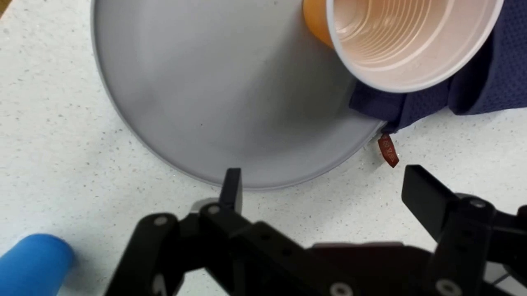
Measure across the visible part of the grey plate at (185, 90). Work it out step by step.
Real size ≈ 21.6 cm
Opposite edges: (109, 95), (350, 95)
Size in the image = 350 − 109 = 241 px
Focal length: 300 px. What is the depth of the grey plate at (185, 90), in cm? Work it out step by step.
Distance from the camera = focal length × real size / size in the image = 300 × 21.6 / 241 = 26.9 cm
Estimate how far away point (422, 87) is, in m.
0.164
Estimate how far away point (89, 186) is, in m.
0.305
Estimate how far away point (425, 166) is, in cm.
33.6
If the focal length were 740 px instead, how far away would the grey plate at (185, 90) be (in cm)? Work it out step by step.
Distance from the camera = focal length × real size / size in the image = 740 × 21.6 / 241 = 66.3 cm
